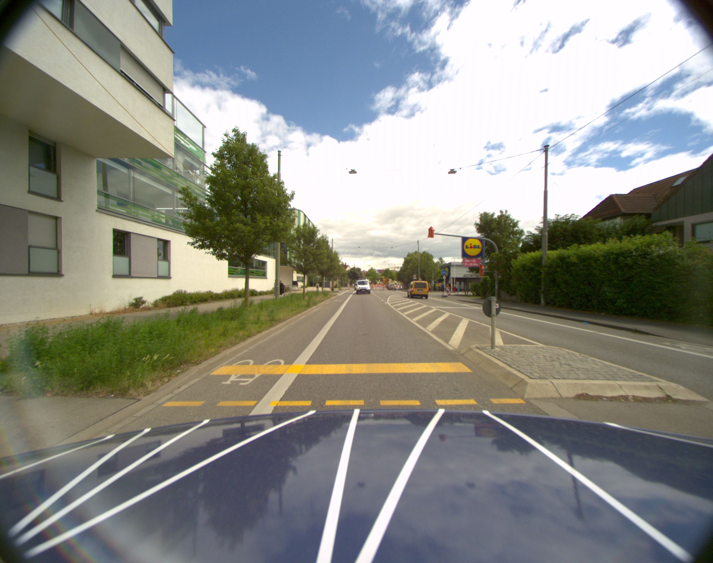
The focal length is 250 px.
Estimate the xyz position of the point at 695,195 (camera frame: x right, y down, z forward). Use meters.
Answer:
(22.00, -5.79, 16.33)

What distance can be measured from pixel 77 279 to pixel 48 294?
44.2 inches

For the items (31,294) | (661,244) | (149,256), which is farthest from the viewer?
(149,256)

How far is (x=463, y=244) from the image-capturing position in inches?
1194

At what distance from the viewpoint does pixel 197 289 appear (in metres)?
17.6

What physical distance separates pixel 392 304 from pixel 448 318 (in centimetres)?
664

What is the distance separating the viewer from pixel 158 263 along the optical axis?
1453 centimetres

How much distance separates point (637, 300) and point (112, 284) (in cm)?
2317

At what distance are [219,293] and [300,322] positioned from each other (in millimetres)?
12940

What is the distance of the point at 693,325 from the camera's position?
8.83m

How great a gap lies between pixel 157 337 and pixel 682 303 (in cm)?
1641

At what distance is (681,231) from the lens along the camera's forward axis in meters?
18.4

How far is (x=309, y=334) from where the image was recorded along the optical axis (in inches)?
328

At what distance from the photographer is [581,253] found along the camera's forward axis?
12.9 meters

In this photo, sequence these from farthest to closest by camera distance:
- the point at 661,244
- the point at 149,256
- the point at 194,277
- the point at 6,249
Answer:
the point at 194,277 → the point at 149,256 → the point at 661,244 → the point at 6,249

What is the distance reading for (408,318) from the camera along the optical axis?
11.1 meters

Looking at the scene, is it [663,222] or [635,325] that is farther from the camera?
[663,222]

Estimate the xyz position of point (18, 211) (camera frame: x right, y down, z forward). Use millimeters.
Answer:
(-11472, -2465, 8458)

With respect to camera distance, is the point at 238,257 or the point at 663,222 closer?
the point at 238,257

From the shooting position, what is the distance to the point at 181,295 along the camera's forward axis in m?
14.6

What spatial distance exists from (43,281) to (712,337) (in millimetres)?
22076

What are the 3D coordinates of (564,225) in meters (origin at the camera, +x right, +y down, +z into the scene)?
(15.47, -4.38, 18.79)

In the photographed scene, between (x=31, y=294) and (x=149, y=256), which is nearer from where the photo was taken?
(x=31, y=294)
